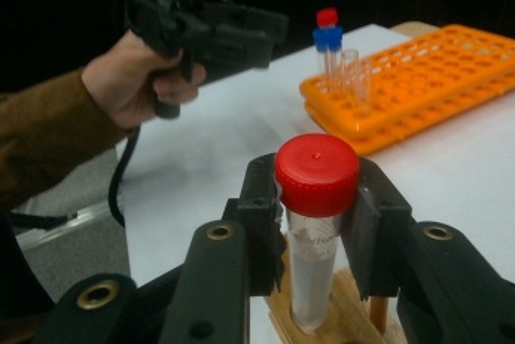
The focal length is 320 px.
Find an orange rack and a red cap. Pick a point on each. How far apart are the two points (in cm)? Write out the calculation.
Orange rack: at (453, 69), depth ≈ 35.2 cm
Red cap: at (316, 163), depth ≈ 8.6 cm
Difference in the image plane ≈ 20.9 cm
Depth difference = 35.2 - 8.6 = 26.6 cm
Straight-line distance = sqrt(difference in the image plane^2 + depth difference^2) = sqrt(20.9^2 + 26.6^2) = 33.8 cm
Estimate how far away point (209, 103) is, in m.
0.500
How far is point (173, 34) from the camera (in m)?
0.239
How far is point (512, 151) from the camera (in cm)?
30.8
